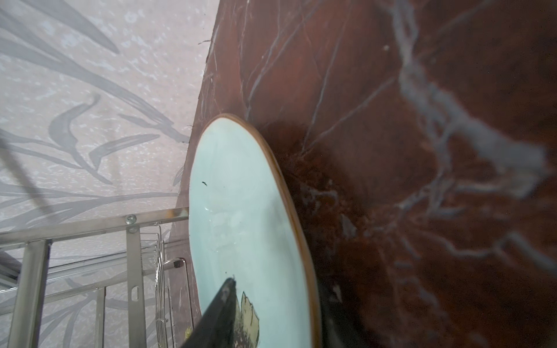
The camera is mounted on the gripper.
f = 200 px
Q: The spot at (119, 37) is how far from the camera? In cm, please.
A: From where the picture was taken, the spot at (119, 37) is about 21.7 centimetres away.
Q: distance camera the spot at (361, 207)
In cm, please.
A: The z-distance from the camera to the spot at (361, 207) is 7.6 centimetres.
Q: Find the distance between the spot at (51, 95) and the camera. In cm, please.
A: Seen from the camera, the spot at (51, 95) lies at a depth of 24.2 centimetres.
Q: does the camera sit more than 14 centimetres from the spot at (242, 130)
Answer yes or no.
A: no
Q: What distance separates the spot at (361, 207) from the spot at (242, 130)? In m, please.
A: Going straight from the spot at (361, 207) to the spot at (242, 130) covers 0.070 metres.
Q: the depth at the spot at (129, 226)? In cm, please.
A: The z-distance from the camera to the spot at (129, 226) is 20.5 centimetres.
